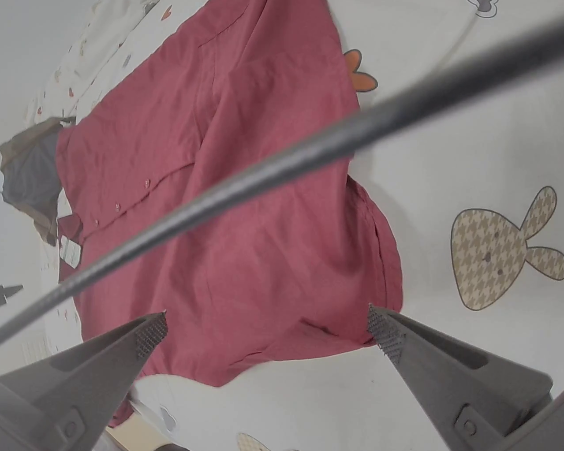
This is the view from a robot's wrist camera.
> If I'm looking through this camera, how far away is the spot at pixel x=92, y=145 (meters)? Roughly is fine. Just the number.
0.33
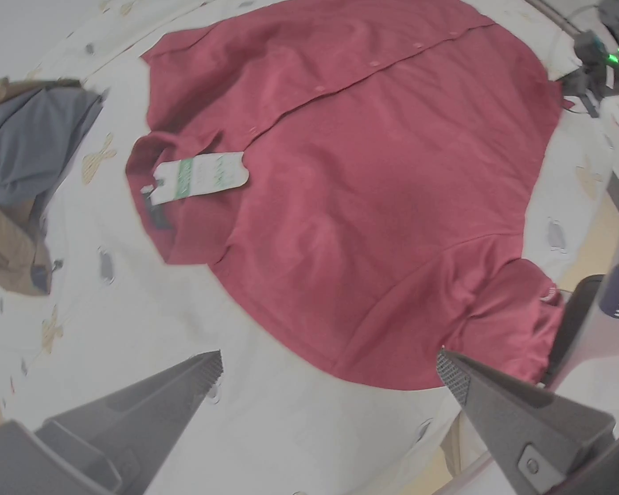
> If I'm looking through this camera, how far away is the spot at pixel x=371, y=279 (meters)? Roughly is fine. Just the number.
0.19
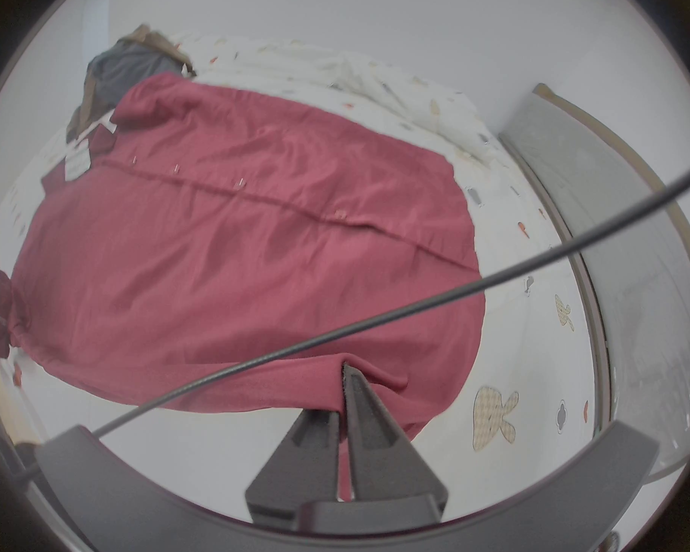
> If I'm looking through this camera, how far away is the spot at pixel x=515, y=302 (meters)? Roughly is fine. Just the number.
0.20
